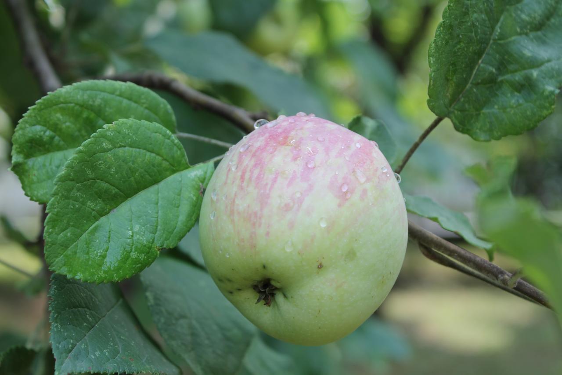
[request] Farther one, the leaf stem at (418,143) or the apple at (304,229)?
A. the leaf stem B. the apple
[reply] A. the leaf stem
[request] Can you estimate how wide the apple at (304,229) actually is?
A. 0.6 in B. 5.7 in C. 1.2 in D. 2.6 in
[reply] D. 2.6 in
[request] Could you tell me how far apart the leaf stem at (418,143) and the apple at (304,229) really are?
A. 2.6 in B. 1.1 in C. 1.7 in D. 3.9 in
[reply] A. 2.6 in
